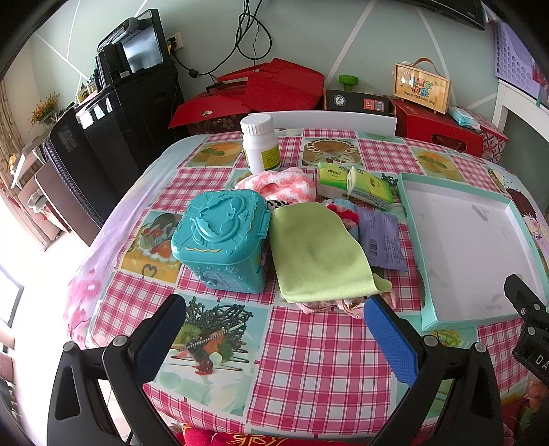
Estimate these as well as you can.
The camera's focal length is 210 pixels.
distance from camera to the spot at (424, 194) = 27.2 centimetres.
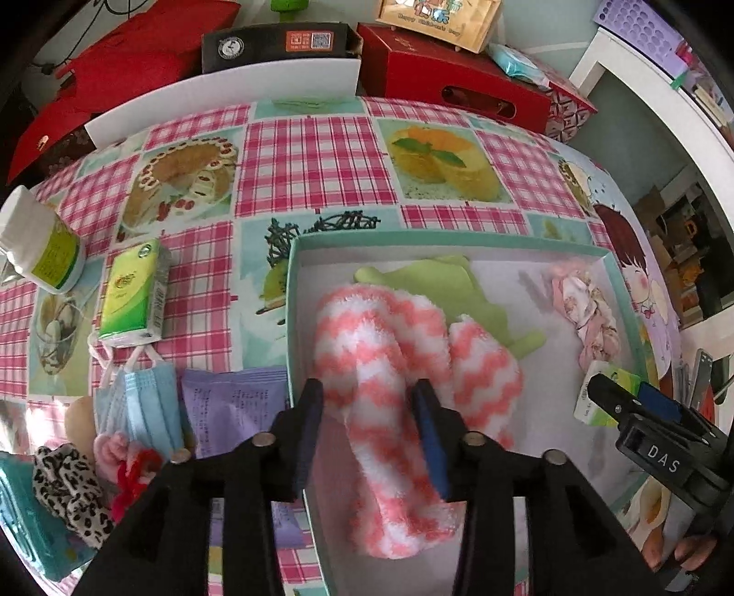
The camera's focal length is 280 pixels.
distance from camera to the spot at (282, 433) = 8.2 centimetres.
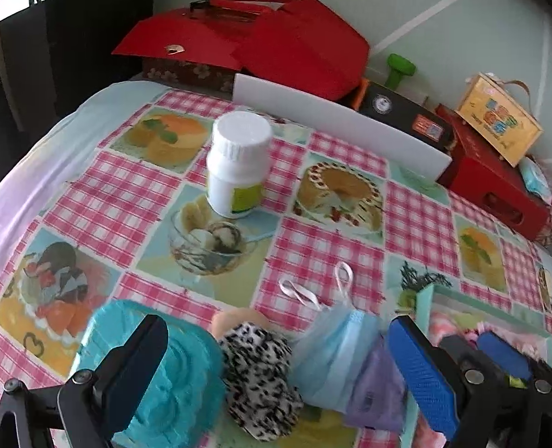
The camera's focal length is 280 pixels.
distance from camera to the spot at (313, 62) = 39.2 centimetres.
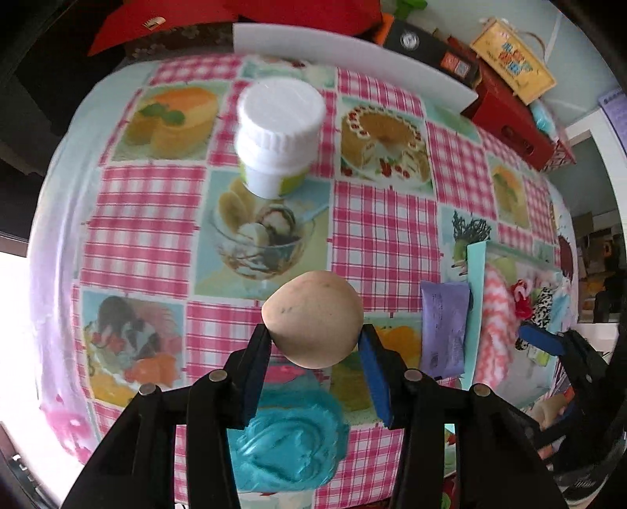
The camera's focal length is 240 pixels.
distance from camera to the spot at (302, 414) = 11.1 centimetres.
